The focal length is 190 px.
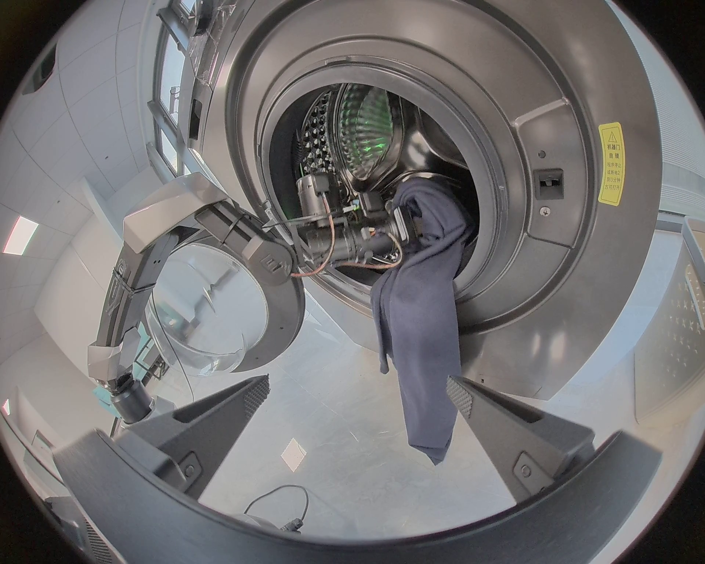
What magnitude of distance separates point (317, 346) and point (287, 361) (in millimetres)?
176

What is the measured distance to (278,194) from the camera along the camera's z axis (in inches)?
10.60

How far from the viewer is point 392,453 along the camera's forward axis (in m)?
0.363

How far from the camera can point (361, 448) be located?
1.323ft

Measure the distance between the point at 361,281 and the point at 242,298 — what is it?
241mm

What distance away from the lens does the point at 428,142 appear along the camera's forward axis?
1.056 feet

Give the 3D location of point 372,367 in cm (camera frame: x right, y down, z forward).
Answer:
(6.2, 27.9, 59.2)

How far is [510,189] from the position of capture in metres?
0.107

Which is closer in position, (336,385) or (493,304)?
(493,304)

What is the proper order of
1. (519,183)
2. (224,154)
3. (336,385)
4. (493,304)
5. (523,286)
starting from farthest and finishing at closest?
(336,385), (224,154), (493,304), (523,286), (519,183)

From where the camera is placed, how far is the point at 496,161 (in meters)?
0.100

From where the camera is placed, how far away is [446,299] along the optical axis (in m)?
0.214

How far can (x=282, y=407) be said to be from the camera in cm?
62.9

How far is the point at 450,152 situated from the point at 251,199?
404 millimetres

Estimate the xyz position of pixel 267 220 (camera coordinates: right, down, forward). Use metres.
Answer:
(-0.171, -0.122, 0.347)

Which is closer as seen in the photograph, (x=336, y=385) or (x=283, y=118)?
(x=283, y=118)

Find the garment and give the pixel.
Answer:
(421, 331)

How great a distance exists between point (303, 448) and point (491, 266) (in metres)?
0.683
